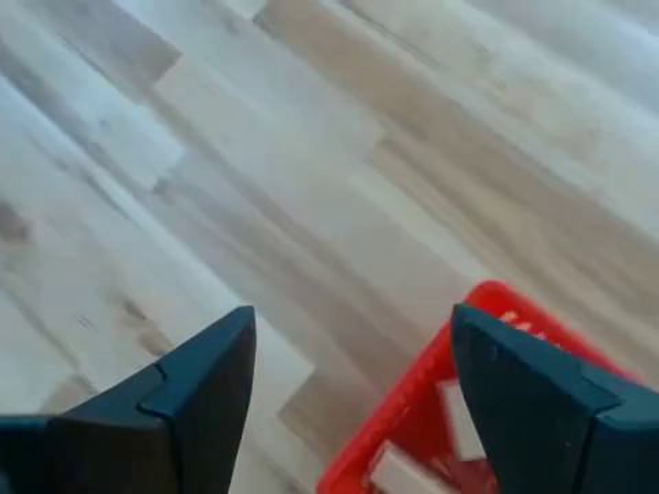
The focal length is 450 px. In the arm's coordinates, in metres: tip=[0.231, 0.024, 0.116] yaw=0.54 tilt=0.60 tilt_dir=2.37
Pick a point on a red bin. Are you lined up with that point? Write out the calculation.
Red bin: pixel (424, 402)
Spot straight below the gripper: (380, 335)
Error right in the picture ~ 0.020 m
Error up in the picture ~ -0.028 m
Picture right, in the arm's axes = (cos(yaw), sin(yaw)) = (cos(0.54), sin(0.54)) = (0.858, 0.514)
Picture up, in the arm's axes = (-sin(yaw), cos(yaw)) = (-0.514, 0.858)
Move = error right * picture right + error up * picture up = 0.020 * (0.858, 0.514) + (-0.028) * (-0.514, 0.858) = (0.032, -0.014) m
New position = tip + move = (0.231, 0.024) + (0.032, -0.014) = (0.263, 0.010) m
Length of the move = sqrt(0.032**2 + (-0.014)**2) = 0.035 m
Lined up (within 0.02 m)? 0.035 >= 0.02, so no
